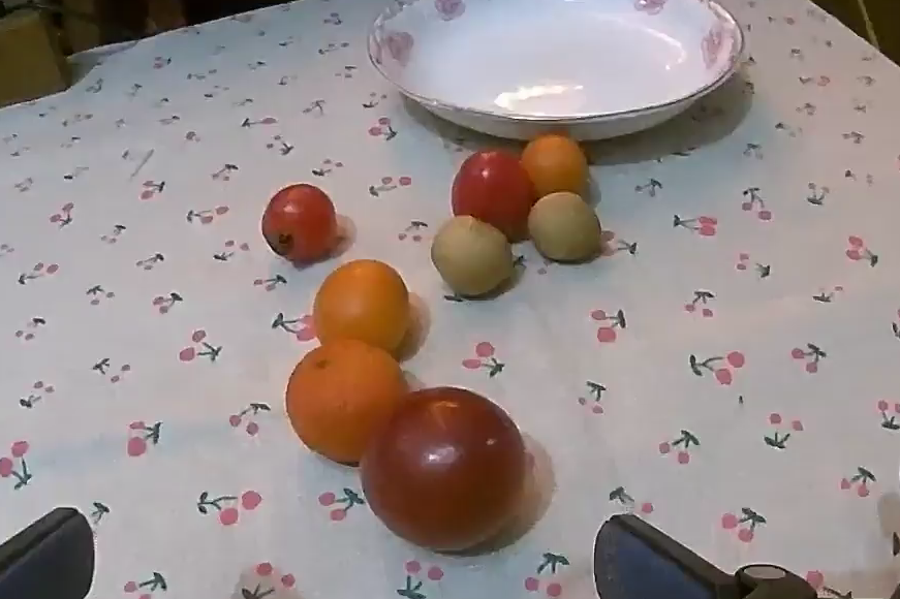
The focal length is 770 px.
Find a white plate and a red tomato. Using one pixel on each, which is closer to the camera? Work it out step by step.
White plate: at (523, 50), depth ≈ 37.8 cm
Red tomato: at (489, 189), depth ≈ 26.6 cm
Comparison: 26.6 < 37.8
Closer to the camera: red tomato
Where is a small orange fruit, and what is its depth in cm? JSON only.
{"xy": [552, 161], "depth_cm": 27.4}
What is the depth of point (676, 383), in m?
0.222
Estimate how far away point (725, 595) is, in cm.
9.2
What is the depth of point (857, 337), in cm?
21.8
